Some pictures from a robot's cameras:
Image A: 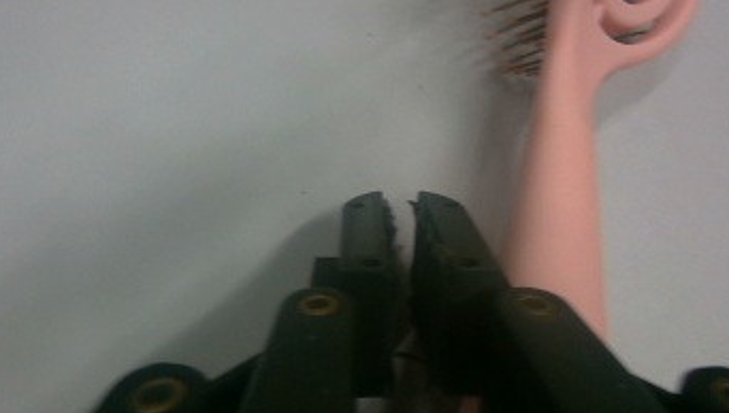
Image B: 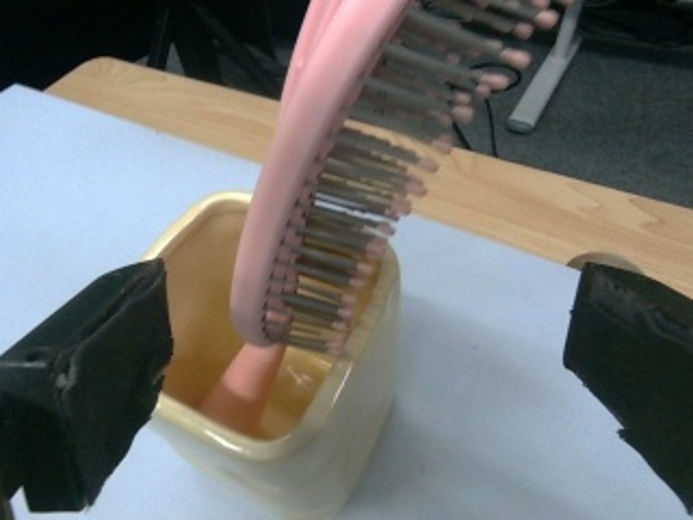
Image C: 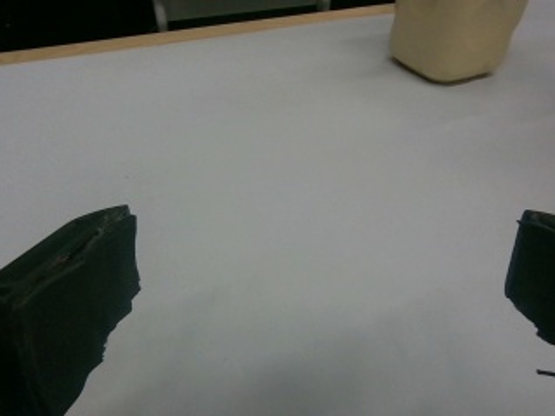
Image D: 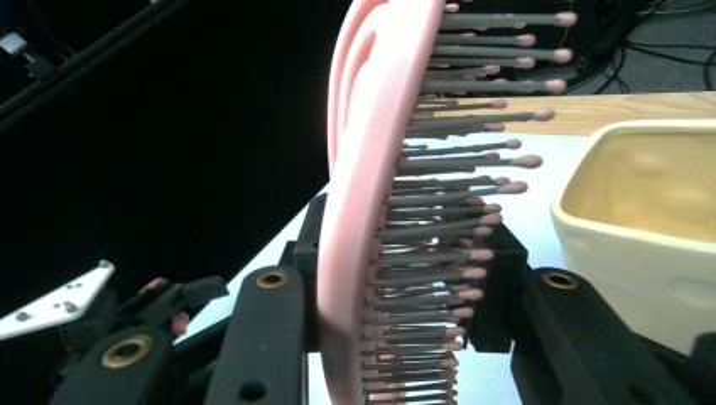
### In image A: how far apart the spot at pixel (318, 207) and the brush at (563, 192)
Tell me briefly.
Looks like 5.6 cm.

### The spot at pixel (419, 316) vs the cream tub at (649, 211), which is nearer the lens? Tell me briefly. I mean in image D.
The spot at pixel (419, 316) is closer.

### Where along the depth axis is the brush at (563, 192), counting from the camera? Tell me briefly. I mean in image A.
9.0 cm from the camera.

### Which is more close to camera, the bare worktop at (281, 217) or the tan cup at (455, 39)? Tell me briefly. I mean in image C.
The bare worktop is nearer.

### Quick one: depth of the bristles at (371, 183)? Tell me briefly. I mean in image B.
Looks like 9.9 cm.

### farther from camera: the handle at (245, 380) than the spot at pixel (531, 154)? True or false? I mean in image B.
False

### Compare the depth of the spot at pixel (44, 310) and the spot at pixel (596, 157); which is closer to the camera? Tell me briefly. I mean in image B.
The spot at pixel (44, 310) is closest.

